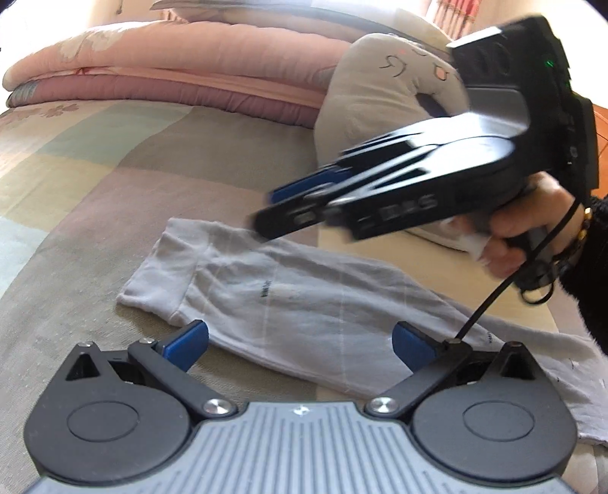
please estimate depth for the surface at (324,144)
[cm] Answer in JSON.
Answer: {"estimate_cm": 30.6}
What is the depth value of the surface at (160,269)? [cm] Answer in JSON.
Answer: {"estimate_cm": 17.9}
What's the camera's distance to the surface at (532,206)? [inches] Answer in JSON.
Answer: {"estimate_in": 4.2}
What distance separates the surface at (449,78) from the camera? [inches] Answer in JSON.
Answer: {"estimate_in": 13.3}
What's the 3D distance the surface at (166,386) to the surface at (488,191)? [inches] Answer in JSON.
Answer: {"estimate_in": 4.9}
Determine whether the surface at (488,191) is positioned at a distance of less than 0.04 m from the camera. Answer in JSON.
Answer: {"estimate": false}
